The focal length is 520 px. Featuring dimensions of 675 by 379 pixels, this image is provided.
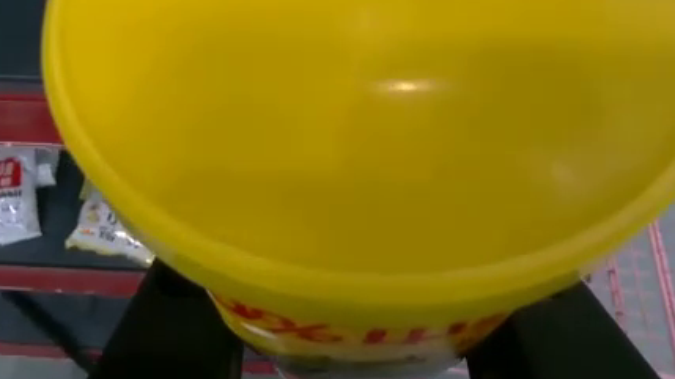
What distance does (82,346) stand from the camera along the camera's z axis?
3.367 feet

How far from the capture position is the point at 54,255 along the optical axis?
2.251ft

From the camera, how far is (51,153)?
2.373 ft

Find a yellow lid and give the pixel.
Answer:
[383,82]

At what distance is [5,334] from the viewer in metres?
1.021

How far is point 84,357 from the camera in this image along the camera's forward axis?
1.020 m

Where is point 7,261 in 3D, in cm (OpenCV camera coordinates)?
(-45.2, 9.9, 68.2)

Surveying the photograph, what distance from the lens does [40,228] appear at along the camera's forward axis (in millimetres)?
697

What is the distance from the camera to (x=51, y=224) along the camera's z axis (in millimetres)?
702

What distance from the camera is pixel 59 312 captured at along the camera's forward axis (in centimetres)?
104.5
